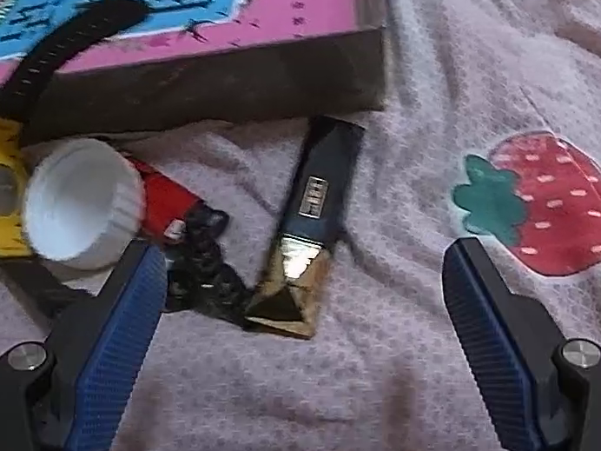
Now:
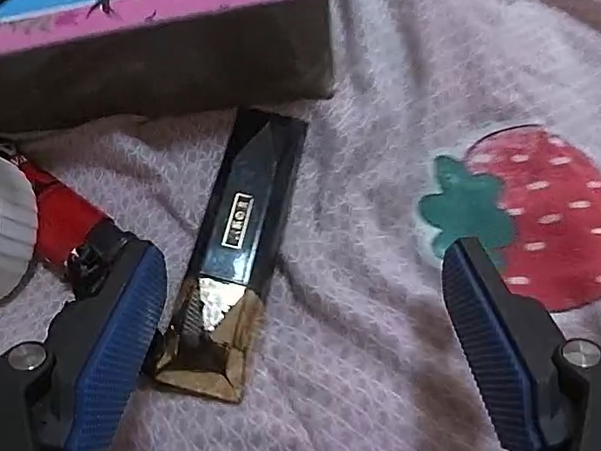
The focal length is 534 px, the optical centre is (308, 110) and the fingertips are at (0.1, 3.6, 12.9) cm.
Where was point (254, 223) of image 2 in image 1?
[327, 199]
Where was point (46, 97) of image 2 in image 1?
[142, 105]
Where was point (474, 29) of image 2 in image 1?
[499, 57]
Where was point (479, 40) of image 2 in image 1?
[503, 66]
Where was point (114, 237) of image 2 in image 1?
[206, 215]
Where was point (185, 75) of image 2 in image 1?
[265, 89]
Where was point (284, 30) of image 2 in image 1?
[346, 57]
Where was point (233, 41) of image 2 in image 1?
[304, 64]
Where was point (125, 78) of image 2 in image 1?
[213, 91]
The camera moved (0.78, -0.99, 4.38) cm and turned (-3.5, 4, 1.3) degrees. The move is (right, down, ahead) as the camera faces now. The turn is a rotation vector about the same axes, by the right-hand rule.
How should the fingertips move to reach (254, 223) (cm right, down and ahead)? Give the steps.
Same point in image 1: (327, 199)
Lens distortion: small
With the camera's turn undone = (327, 199) rotated by (3.5, -4, -1.3) degrees = (291, 166)
Shift in y = 166 - 223 = -57 px
Pixels from centre = 166 - 110 = 56 px
Depth = (focal length * move down - pixels from centre * move ahead) / shift = (534 * (-0.99) - 56 * 4.38) / (-57) = (-528.66 - 245.28) / (-57) = -773.94 / (-57) = 13.6 cm
Right of the camera = (x - centre x) * depth / focal length = (254 - 308) * 13.6 / 534 = -1.4 cm
Down from the camera = (y - centre y) * depth / focal length = (223 - 110) * 13.6 / 534 = 2.9 cm
From the fingertips = (right, down, depth) - fingertips = (-1.4, 2.9, 13.6) - (0.1, 3.6, 12.9) = (-1.5, -0.7, 0.7) cm
Between the fingers? maybe
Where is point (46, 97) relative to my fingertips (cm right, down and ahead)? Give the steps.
Same point in image 1: (142, 105)
Lens distortion: too large to triangulate
Depth by eye: about 16.3 cm
Right of the camera: about -8.7 cm
Down from the camera: about -0.4 cm
From the fingertips = (right, down, depth) - fingertips = (-8.7, -0.4, 16.3) - (0.1, 3.6, 12.9) = (-8.8, -4.0, 3.4) cm
Between the fingers? no
